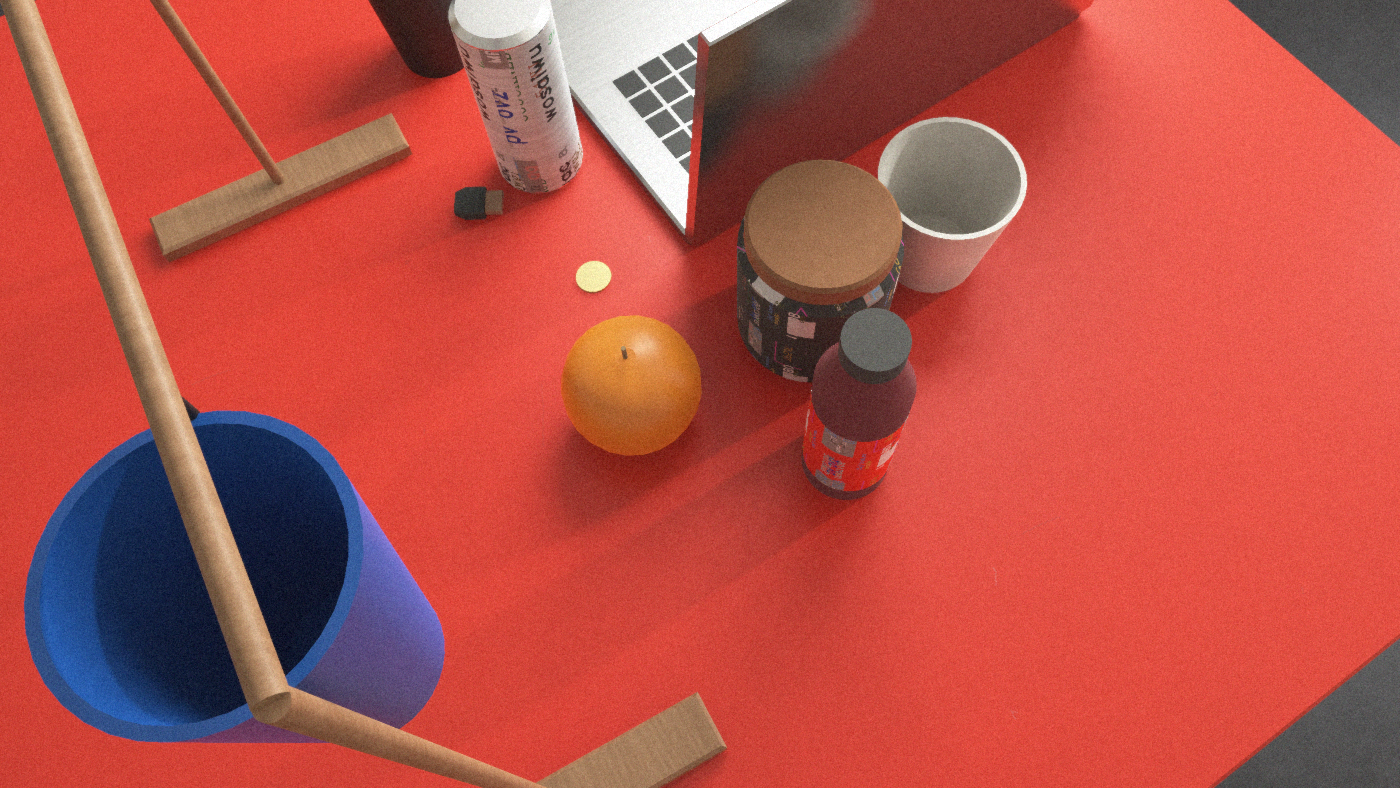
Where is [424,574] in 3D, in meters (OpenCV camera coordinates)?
(-0.146, 0.096, 0.561)

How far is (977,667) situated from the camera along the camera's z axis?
532 mm

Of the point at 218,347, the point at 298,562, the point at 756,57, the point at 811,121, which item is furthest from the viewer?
the point at 218,347

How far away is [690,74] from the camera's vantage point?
67.4 centimetres

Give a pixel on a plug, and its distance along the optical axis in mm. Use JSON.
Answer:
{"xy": [478, 203], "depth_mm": 644}

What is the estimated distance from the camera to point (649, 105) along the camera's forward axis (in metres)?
0.665

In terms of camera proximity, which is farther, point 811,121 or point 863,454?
point 811,121

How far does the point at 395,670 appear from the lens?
0.838ft

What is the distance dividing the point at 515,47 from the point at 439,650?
34.5 centimetres

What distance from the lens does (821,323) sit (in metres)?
0.527

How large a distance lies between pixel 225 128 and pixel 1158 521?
2.008ft

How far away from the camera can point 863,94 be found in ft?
1.929

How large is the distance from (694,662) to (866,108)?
1.063ft

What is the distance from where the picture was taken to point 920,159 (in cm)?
59.6

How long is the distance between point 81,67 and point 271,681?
68.0 centimetres

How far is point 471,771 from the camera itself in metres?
0.313

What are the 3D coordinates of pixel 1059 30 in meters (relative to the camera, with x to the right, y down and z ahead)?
(0.236, -0.239, 0.695)

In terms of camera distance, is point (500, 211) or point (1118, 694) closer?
point (1118, 694)
